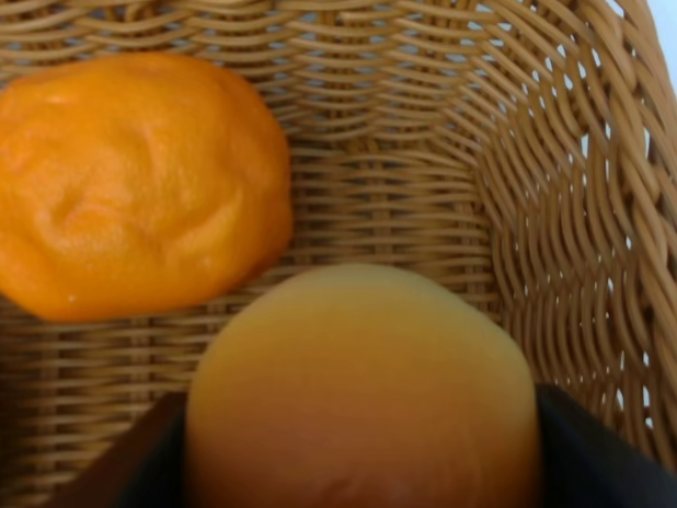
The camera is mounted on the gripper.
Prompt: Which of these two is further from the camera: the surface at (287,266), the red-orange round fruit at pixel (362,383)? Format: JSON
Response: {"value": "surface at (287,266)"}

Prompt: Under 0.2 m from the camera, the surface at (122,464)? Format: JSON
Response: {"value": true}

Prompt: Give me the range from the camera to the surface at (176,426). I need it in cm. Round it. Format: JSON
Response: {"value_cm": 11}

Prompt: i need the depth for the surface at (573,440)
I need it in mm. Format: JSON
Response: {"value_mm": 99}

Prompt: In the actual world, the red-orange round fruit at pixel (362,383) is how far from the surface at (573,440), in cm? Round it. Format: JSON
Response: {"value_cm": 3}

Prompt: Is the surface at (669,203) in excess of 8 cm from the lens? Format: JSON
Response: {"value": true}

